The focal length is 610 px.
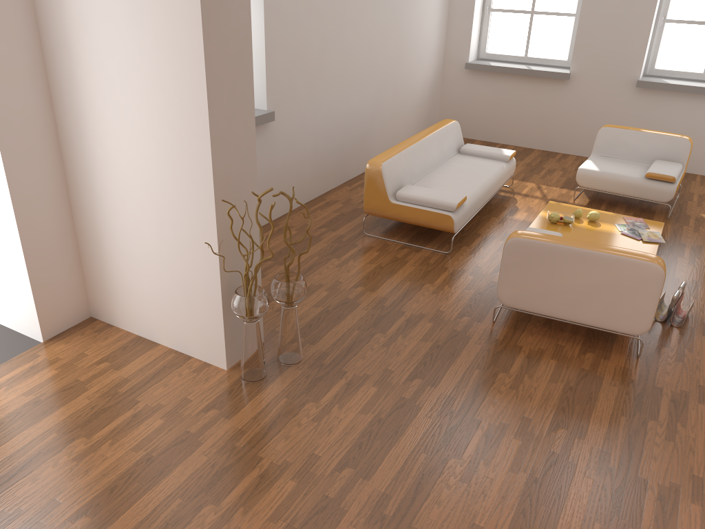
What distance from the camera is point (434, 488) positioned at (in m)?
2.74

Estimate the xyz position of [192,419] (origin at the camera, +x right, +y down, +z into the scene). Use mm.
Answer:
(-812, 788, 3099)

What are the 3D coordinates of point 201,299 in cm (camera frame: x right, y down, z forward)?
(-83, 19, 336)

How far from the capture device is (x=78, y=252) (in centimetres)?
375

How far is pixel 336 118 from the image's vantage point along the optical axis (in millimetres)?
6098

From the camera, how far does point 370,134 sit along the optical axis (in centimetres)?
684

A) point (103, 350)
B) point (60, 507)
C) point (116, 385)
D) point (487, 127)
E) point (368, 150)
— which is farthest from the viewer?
point (487, 127)

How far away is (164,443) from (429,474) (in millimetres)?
1272

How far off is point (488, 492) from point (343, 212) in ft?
11.4

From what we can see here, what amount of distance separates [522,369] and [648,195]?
10.4 feet

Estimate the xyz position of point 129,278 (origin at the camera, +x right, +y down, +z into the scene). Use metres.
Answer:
(-1.32, 0.08, 3.61)

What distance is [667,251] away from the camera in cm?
518

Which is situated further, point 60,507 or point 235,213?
point 235,213

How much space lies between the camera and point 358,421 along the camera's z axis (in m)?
3.12

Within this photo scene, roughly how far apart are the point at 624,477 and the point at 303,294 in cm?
181

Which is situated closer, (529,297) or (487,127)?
(529,297)

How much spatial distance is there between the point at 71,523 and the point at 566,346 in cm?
287

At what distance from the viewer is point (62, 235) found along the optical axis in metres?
3.62

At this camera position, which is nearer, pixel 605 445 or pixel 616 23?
pixel 605 445

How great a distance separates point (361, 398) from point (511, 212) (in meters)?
3.26

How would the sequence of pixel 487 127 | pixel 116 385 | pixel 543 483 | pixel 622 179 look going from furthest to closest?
pixel 487 127
pixel 622 179
pixel 116 385
pixel 543 483

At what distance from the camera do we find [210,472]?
9.14ft

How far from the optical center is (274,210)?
217 inches
